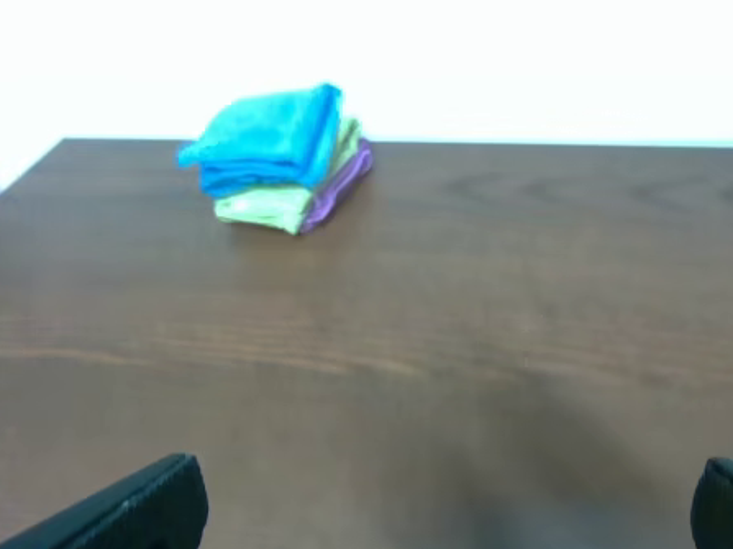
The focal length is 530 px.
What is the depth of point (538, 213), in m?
0.551
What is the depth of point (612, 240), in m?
0.518
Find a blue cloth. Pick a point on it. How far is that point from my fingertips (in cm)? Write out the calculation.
Where the fingertips would meet: at (439, 484), depth ≈ 9.5 cm
Blue cloth: at (264, 145), depth ≈ 48.5 cm
Forward = object depth − fingertip depth = 48.5 − 9.5 = 39.0 cm
Right of the fingertips ≈ -16.3 cm
Down from the fingertips ≈ -17.2 cm
Total distance = √(forward² + right² + down²) = √(39.0² + (-16.3)² + (-17.2)²) = 45.6 cm
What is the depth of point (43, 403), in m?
0.400
